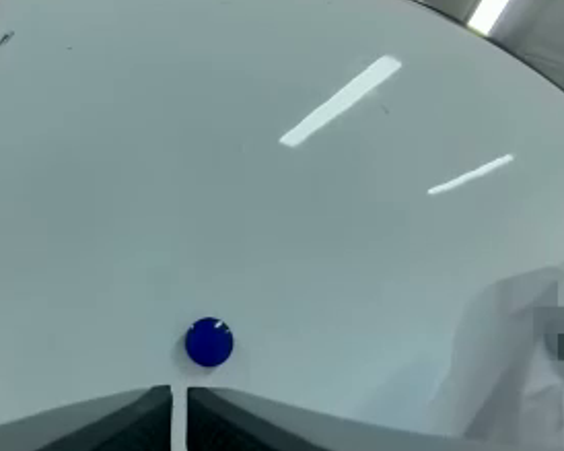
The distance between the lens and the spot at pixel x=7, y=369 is 125 millimeters.
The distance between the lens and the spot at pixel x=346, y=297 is 233 millimeters.
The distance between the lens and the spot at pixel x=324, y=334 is 214 millimeters.
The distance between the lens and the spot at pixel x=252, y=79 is 272 millimeters.
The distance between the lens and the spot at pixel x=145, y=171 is 204 millimeters.
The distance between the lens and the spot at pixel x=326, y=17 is 356 millimeters.
